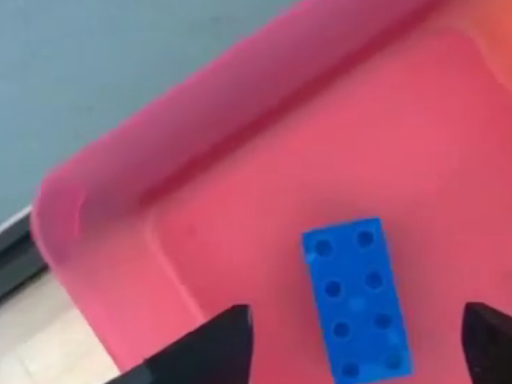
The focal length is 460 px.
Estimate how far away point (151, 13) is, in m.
0.20
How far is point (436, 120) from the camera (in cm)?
19.5
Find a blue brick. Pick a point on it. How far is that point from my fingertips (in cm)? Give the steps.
Where the fingertips would meet: at (357, 331), depth ≈ 11.0 cm
Blue brick: at (357, 300), depth ≈ 17.2 cm
Ahead = object depth - fingertip depth = 17.2 - 11.0 = 6.2 cm
Right of the fingertips ≈ 0.6 cm
Down from the fingertips ≈ -0.1 cm
Total distance = sqrt(ahead^2 + right^2 + down^2) = sqrt(6.2^2 + 0.6^2 + (-0.1)^2) = 6.2 cm
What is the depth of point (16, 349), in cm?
20.5
